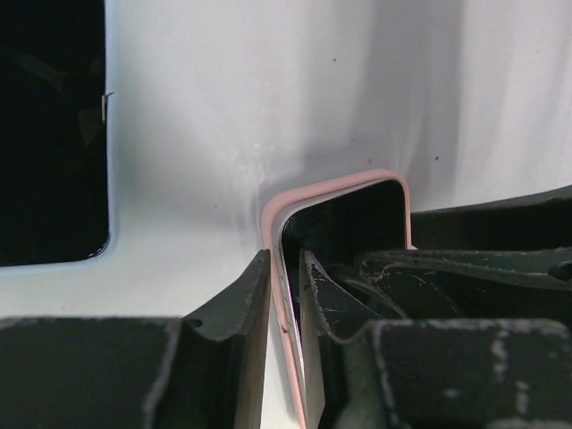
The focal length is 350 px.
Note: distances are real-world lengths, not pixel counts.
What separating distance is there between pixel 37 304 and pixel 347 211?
133mm

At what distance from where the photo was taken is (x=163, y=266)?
14.9 cm

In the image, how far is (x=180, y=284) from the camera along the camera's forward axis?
154 millimetres

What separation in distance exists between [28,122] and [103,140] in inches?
0.83

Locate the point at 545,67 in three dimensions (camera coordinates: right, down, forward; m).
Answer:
(0.151, -0.088, 0.204)

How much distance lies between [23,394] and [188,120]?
12.1 centimetres

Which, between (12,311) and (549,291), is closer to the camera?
(549,291)

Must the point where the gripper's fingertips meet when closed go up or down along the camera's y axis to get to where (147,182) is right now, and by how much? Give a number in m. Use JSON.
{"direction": "up", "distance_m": 0.031}

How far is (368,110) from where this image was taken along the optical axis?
16.8 cm

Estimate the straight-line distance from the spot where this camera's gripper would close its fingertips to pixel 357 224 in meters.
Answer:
0.042

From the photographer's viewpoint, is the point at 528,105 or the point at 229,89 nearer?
the point at 229,89

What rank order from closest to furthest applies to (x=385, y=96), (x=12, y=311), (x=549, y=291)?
1. (x=549, y=291)
2. (x=12, y=311)
3. (x=385, y=96)

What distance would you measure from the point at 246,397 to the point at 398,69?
15.9 cm

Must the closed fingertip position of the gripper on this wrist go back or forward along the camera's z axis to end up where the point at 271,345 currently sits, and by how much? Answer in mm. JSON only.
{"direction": "forward", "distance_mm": 33}

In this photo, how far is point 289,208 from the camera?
0.159m

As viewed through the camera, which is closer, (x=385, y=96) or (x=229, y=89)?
(x=229, y=89)

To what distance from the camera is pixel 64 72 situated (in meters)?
0.109

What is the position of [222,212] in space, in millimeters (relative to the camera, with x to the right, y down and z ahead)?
(-29, -2, 153)

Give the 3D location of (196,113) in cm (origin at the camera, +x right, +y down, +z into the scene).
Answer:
(-3.7, -4.1, 13.8)

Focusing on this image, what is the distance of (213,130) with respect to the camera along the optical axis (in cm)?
14.2

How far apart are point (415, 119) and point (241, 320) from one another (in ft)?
0.481

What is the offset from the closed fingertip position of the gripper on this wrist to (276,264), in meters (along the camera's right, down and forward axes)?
(-0.004, 0.004, 0.012)

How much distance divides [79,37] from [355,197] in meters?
0.121

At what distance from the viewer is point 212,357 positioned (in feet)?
0.148

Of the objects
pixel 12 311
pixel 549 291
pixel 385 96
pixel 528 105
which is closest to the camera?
pixel 549 291

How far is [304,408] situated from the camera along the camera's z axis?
0.200 m

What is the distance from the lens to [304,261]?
12.8cm
